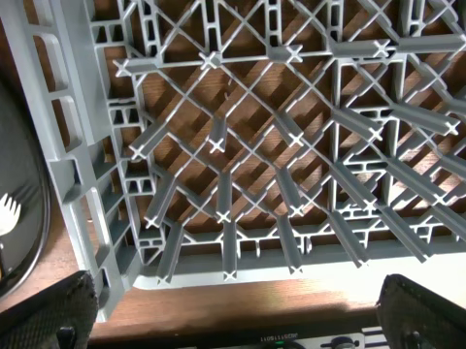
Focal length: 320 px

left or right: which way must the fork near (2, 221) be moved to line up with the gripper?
right

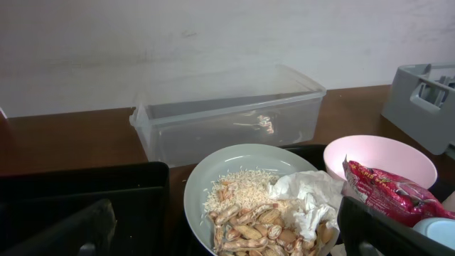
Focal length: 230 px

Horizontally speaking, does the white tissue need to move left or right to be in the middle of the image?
left

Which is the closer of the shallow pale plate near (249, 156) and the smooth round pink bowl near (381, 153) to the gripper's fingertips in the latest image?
the shallow pale plate

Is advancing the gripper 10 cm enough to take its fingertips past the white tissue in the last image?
no

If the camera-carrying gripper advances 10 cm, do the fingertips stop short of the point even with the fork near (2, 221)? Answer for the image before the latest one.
yes

